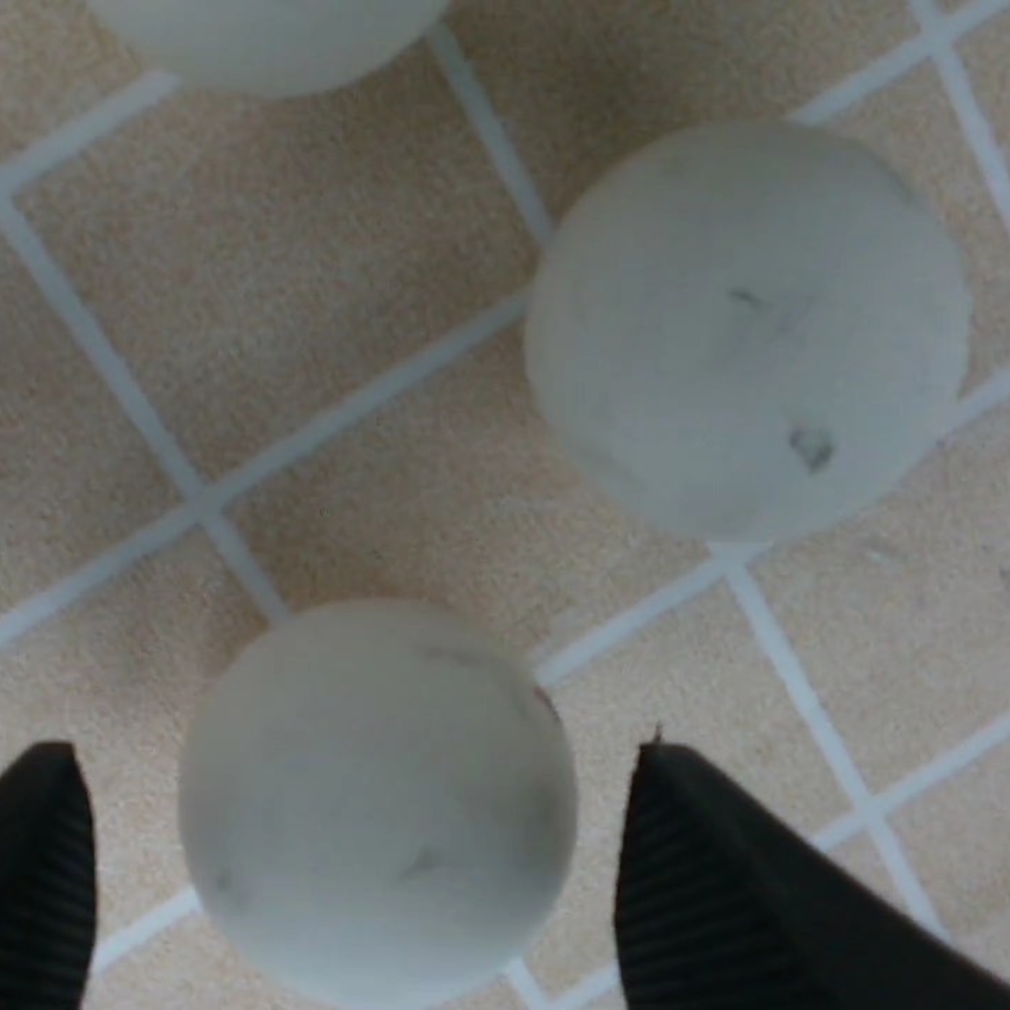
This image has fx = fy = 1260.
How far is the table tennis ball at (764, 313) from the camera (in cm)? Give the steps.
Physical size ≈ 3.7 cm
Opposite edges: (602, 490), (895, 172)
Apparent size = √((895 − 602)² + (490 − 172)²) = 432 px
Depth = focal length × physical size ÷ apparent size = 1260 × 3.7 ÷ 432 = 10.8 cm
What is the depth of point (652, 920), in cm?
10.6
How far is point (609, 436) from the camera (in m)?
0.114
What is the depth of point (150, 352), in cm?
13.5
